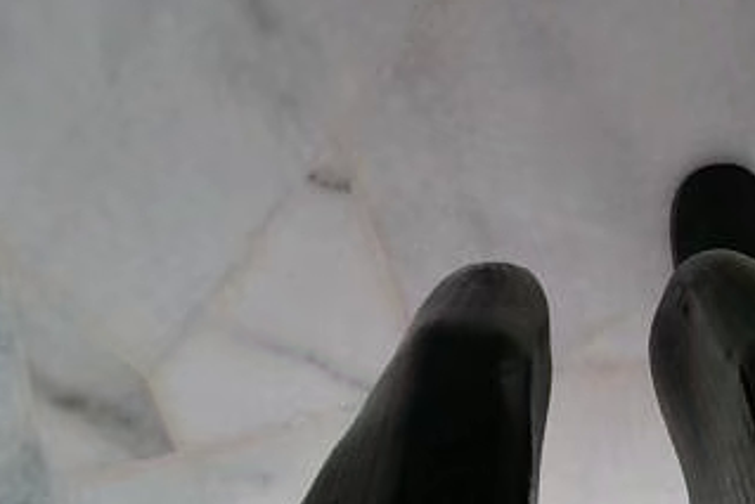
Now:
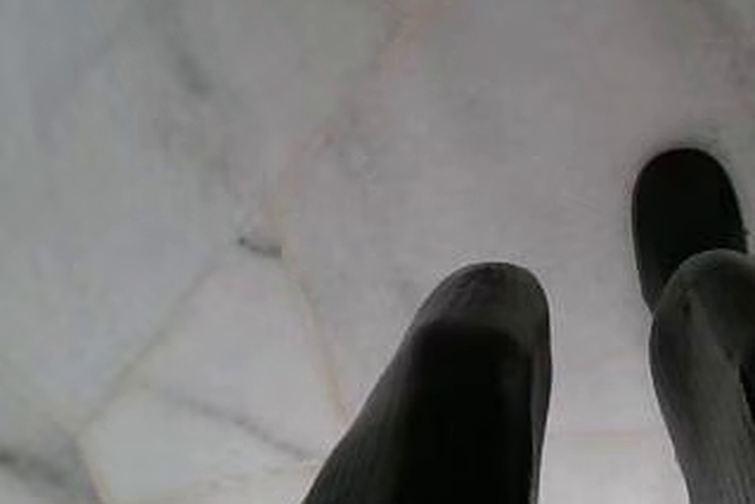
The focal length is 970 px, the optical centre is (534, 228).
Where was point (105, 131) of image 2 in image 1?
[174, 71]
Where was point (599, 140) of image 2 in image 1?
[669, 65]
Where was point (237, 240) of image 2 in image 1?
[307, 176]
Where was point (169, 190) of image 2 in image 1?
[238, 128]
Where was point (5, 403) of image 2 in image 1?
[76, 347]
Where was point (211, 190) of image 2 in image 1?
[281, 126]
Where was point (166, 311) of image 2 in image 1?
[237, 249]
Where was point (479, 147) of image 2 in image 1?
[548, 75]
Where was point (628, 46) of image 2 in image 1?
out of view
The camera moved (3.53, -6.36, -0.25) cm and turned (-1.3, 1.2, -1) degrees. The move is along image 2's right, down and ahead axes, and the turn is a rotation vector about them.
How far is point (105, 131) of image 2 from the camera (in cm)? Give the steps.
Match in image 1: (174, 71)
Lens distortion: small
Without the rotation = (174, 71) rotated by (1.3, -1.2, 1) degrees = (152, 40)
Disparity in y = 40 - 131 = -91 px
Pixels from centre = 40 - 228 = -188 px
Depth = (focal length × move down - pixels from centre × move ahead) / disparity = (970 × (-6.36) - (-188) × (-0.25)) / (-91) = (-6169.2 - 47) / (-91) = -6216.2 / (-91) = 68.3 cm
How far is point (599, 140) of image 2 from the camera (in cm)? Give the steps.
Match in image 1: (669, 65)
Lens distortion: small
Without the rotation = (669, 65) rotated by (1.3, -1.2, 1) degrees = (652, 45)
Disparity in y = 45 - 140 = -95 px
Pixels from centre = 45 - 228 = -183 px
Depth = (focal length × move down - pixels from centre × move ahead) / disparity = (970 × (-6.36) - (-183) × (-0.25)) / (-95) = (-6169.2 - 45.75) / (-95) = -6214.95 / (-95) = 65.4 cm
